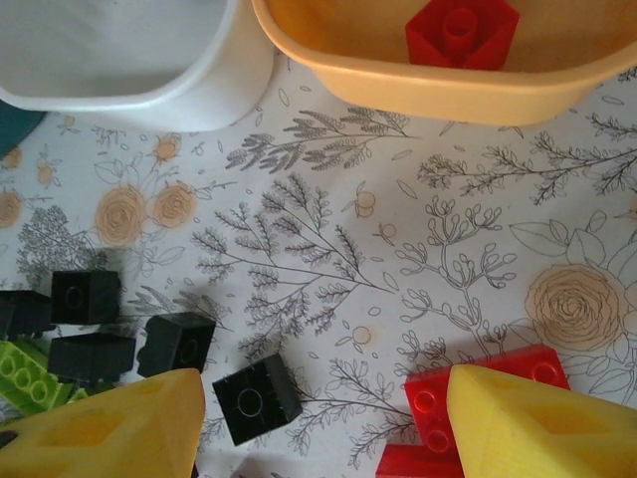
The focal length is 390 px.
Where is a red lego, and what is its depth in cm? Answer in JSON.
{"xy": [452, 34], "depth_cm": 16.1}
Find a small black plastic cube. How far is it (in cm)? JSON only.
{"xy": [257, 397], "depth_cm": 18.5}
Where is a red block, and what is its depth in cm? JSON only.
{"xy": [535, 362], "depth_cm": 15.4}
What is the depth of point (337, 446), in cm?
19.3
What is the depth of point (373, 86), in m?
0.161
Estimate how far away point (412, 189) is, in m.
0.199
